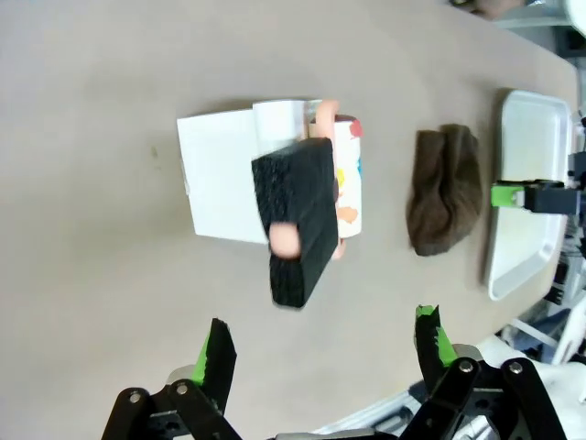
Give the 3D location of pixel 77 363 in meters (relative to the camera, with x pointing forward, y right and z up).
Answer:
(0.269, -0.228, -0.129)

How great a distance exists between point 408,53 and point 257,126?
24.4 centimetres

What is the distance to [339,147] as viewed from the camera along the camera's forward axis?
25.5 centimetres

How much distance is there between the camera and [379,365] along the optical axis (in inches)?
18.56

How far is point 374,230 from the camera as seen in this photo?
382 millimetres

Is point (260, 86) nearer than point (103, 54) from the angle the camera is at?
No

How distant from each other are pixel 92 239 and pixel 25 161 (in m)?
0.094

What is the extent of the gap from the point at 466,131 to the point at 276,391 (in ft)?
1.381

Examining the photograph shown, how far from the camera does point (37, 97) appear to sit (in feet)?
0.630

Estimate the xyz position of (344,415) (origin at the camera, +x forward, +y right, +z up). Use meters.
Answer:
(0.478, 0.073, -0.287)

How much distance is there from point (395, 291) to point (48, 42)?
1.572ft

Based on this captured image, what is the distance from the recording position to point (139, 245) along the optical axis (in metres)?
0.271

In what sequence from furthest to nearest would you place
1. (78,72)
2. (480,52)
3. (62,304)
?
(480,52) > (62,304) > (78,72)

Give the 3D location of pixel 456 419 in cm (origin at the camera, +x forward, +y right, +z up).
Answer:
(7.1, 4.1, -4.8)

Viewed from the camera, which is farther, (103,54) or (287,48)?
(287,48)

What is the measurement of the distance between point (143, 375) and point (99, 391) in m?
0.058

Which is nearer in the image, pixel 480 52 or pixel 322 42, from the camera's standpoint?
pixel 322 42

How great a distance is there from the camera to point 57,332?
0.829 feet

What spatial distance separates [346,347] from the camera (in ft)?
1.391

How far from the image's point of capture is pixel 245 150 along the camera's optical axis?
22.9 centimetres

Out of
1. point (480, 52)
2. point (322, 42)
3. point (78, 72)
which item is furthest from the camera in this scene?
point (480, 52)

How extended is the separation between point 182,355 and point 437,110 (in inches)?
16.34

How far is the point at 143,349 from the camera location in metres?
0.299
